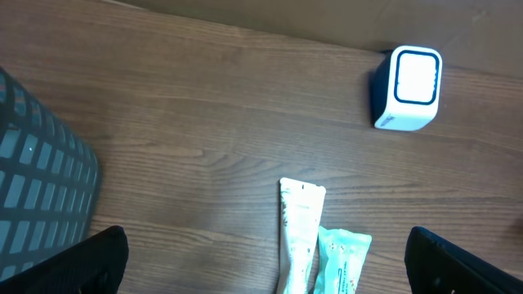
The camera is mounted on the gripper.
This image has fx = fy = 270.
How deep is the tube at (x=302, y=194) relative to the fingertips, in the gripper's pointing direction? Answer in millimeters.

273 millimeters

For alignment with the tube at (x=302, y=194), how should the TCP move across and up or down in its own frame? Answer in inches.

right: 2.5 inches, then down: 7.0 inches

